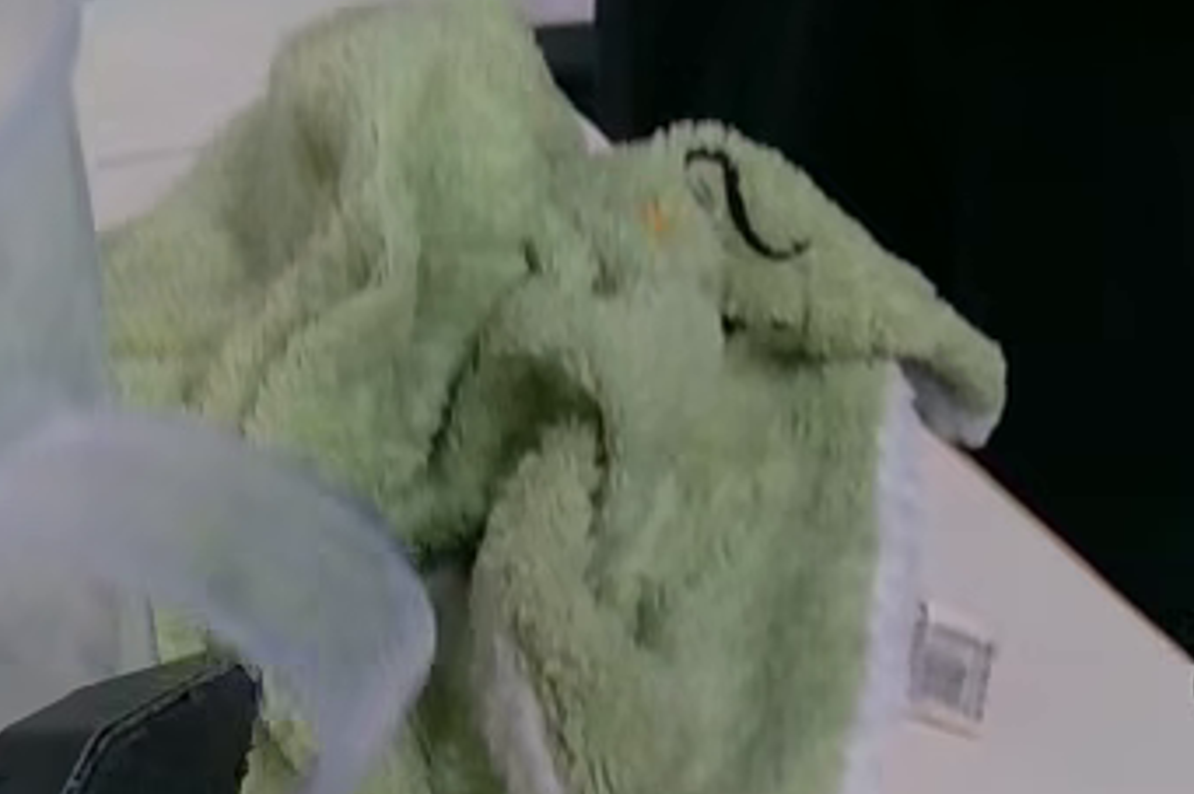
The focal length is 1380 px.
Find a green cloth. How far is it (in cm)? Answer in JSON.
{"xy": [575, 501], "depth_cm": 16.1}
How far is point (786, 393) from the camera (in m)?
0.202
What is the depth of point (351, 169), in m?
0.165
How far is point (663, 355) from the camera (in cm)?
17.3
